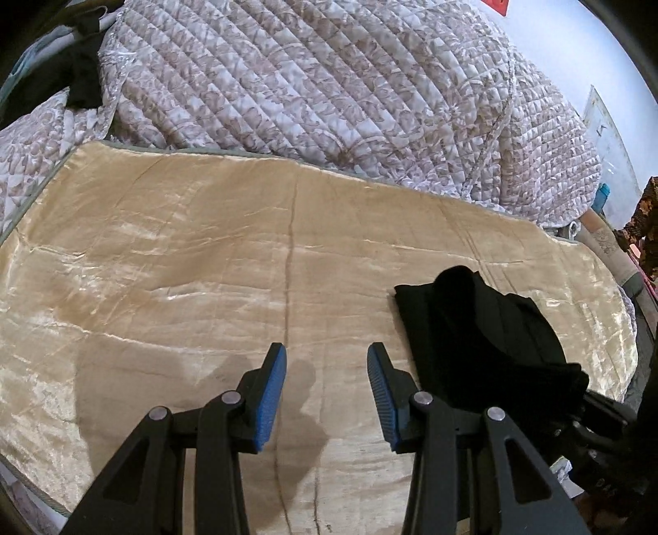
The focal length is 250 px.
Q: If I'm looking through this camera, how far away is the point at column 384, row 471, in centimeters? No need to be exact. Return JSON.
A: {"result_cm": 12}
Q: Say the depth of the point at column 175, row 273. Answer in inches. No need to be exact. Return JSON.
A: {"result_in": 8}
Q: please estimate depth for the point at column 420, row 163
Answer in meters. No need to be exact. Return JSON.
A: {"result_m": 0.45}
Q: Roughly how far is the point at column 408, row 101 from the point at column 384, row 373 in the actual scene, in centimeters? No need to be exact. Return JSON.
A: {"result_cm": 45}
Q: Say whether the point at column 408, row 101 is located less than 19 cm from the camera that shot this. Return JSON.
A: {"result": false}
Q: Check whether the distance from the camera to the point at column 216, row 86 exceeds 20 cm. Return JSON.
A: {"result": true}
